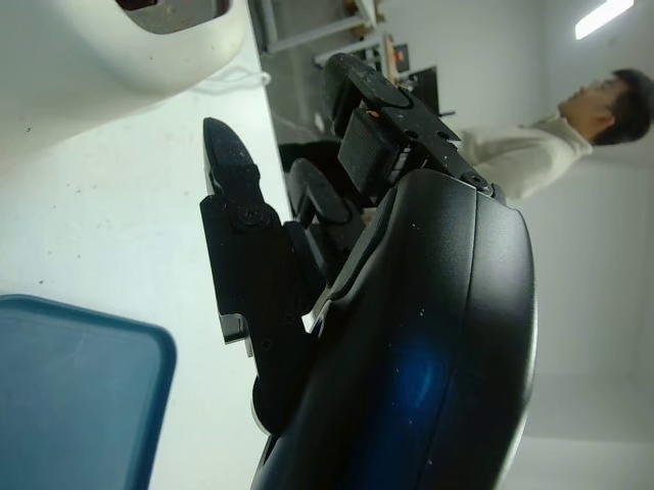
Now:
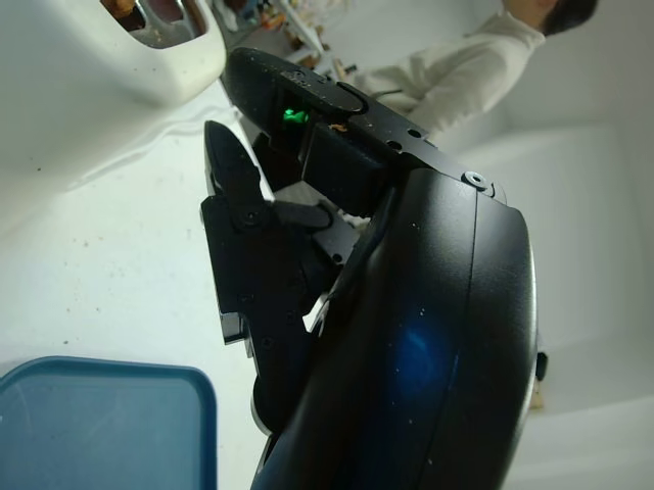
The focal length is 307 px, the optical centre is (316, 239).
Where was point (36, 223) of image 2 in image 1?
[33, 161]
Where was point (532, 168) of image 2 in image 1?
[555, 198]
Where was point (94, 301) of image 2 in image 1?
[76, 247]
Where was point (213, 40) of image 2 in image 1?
[234, 19]
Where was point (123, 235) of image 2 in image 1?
[118, 187]
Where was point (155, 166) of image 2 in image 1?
[166, 122]
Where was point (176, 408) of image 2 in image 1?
[136, 362]
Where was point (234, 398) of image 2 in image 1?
[196, 361]
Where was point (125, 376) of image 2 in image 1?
[92, 323]
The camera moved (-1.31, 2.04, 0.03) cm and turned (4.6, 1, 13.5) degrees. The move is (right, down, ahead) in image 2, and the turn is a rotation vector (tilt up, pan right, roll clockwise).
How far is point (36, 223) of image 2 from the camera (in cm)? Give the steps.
In image 1: (33, 161)
Lens distortion: small
With the camera's turn undone = (33, 161) rotated by (-4.6, -1, -13.5) degrees = (18, 254)
Disparity in y = 254 - 223 = 31 px
Pixels from centre = 254 - 239 = 15 px
Depth = (focal length * move down - pixels from centre * move ahead) / disparity = (307 * 2.04 - 15 * 0.03) / 31 = (626.28 - 0.45) / 31 = 625.83 / 31 = 20.2 cm
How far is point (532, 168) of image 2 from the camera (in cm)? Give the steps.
In image 1: (555, 198)
Lens distortion: small
With the camera's turn undone = (555, 198) rotated by (-4.6, -1, -13.5) degrees = (530, 171)
Disparity in y = 171 - 168 = 3 px, too small to triangulate
Estimated depth: about 292.7 cm
